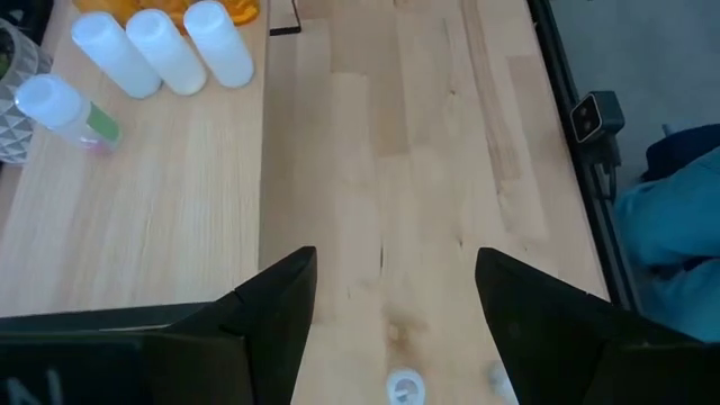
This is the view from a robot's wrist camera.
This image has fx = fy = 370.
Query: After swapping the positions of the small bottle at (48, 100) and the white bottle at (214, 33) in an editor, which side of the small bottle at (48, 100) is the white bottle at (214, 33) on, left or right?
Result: left
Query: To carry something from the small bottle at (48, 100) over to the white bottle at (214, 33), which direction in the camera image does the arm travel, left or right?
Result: right
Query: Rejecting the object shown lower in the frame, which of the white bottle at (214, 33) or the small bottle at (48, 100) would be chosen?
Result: the white bottle
